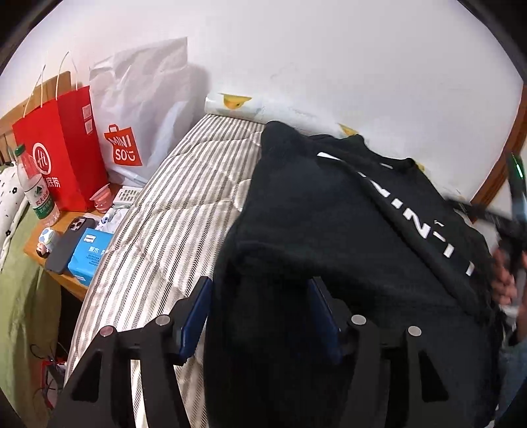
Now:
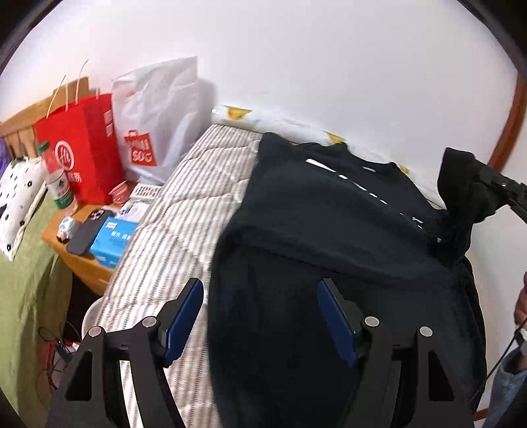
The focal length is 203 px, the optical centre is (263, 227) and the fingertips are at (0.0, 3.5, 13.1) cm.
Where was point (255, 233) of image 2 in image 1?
[260, 249]
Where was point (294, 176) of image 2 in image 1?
[305, 176]
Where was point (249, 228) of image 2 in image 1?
[254, 242]
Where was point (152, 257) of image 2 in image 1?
[130, 281]
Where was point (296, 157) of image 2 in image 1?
[306, 151]
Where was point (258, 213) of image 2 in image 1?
[263, 224]
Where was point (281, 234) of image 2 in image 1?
[290, 249]
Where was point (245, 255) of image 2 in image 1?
[249, 277]
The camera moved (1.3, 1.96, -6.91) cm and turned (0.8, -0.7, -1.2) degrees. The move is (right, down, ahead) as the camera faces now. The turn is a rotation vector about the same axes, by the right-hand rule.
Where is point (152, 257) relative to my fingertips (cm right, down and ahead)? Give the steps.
Match in image 1: (130, 281)
Lens distortion: too large to triangulate
Depth ~ 19.4 cm
Right of the camera ~ -12.0 cm
Down from the camera ~ 3.3 cm
From the fingertips = (right, down, depth) - fingertips = (-12.0, 3.3, 19.4) - (0.0, 3.5, 13.1) = (-12.0, -0.2, 6.3) cm
Between the fingers? no
